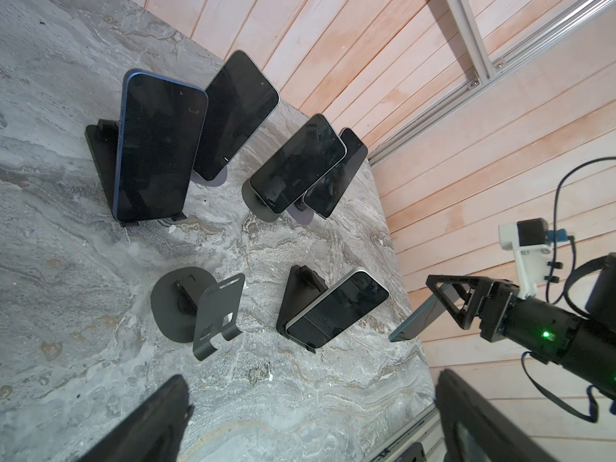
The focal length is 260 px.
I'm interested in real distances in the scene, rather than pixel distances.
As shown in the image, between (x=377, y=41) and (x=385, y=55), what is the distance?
0.04 m

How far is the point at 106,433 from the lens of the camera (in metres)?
0.23

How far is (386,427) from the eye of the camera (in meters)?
0.47

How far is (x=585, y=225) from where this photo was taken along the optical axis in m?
0.55

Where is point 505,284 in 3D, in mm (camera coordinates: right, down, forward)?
(242, 61, 311)

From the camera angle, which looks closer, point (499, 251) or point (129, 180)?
point (129, 180)

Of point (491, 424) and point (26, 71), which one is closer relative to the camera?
point (491, 424)

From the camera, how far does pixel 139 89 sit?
21.7cm

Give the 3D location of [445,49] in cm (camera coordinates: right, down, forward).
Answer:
(33.9, -41.9, 64.6)

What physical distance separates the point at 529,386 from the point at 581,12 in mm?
786

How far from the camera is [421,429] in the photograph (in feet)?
1.72

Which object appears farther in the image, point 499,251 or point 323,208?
point 499,251

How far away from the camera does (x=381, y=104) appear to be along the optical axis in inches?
29.77

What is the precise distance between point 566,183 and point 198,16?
0.83 metres

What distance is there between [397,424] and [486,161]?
64.4cm

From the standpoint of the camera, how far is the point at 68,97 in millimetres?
312

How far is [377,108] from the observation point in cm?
76.8
